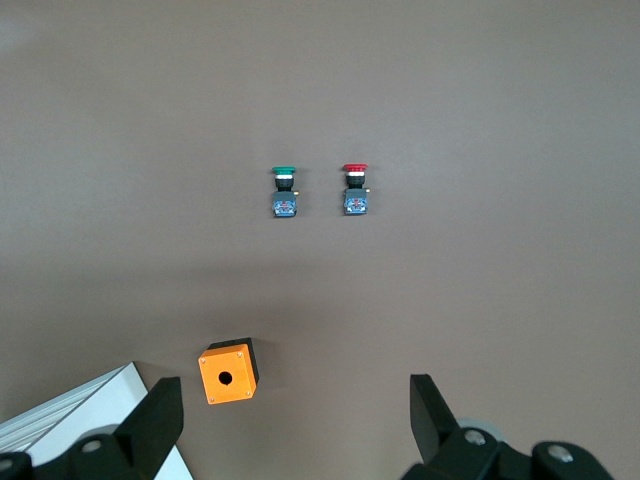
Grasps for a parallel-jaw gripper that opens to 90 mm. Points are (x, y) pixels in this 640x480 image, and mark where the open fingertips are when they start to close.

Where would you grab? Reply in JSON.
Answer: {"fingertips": [[269, 191], [302, 191]]}

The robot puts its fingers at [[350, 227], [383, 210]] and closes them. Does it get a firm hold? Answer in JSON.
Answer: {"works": false, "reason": "slips"}

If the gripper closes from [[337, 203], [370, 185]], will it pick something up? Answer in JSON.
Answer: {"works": true}

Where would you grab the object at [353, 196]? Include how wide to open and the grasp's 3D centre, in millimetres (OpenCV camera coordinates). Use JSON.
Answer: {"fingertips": [[338, 188], [374, 188]], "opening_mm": 56, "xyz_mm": [54, -84, 618]}

